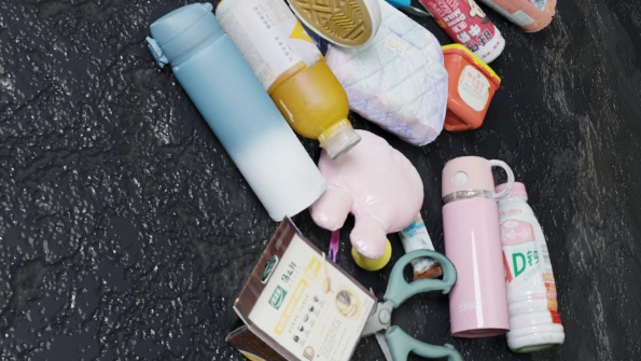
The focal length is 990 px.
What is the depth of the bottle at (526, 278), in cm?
118.6
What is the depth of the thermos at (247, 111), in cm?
92.6
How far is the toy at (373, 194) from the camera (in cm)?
100.8
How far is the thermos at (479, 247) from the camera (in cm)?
112.1
